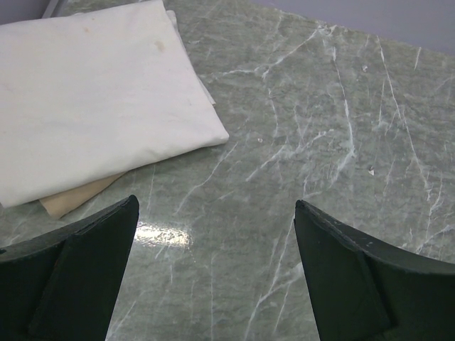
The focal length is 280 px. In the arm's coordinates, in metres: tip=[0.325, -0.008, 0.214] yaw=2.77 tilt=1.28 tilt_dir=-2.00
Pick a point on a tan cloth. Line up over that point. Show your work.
Tan cloth: at (59, 204)
Spot straight below the gripper: (190, 249)
Error right in the picture ≈ -0.146 m
Error up in the picture ≈ 0.040 m
Picture right, in the arm's axes = (cos(yaw), sin(yaw)) = (cos(2.77), sin(2.77)) = (-0.932, 0.363)
Picture up, in the arm's axes = (-sin(yaw), cos(yaw)) = (-0.363, -0.932)
Move = error right · picture right + error up · picture up = -0.146 · (-0.932, 0.363) + 0.040 · (-0.363, -0.932) = (0.122, -0.090) m
New position = tip + move = (0.325, -0.008) + (0.122, -0.090) = (0.447, -0.098) m
Distance to move = √(0.122² + (-0.090)²) = 0.152 m
Lined up before moving (within 0.02 m)? 0.152 ≥ 0.02, so no
